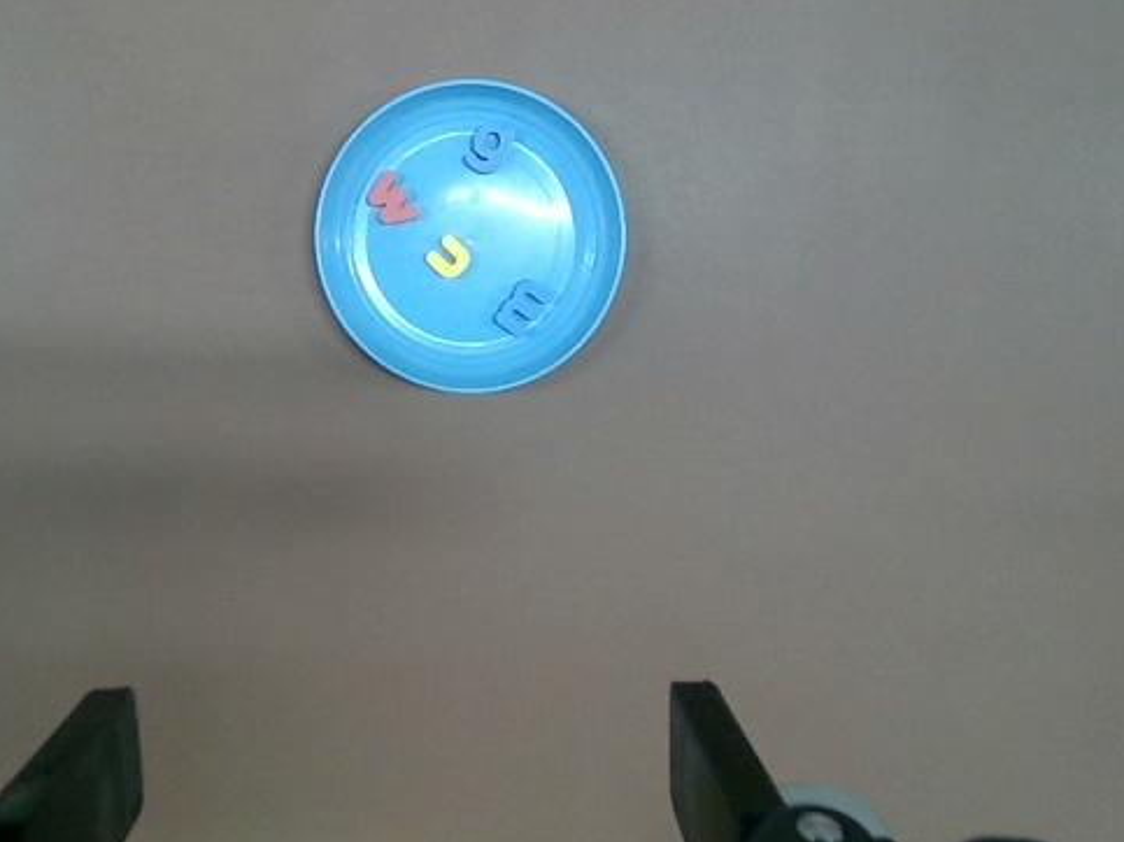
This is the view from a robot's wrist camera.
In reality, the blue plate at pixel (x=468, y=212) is 0.197 meters wide.
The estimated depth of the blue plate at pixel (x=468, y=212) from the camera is 0.587 meters.
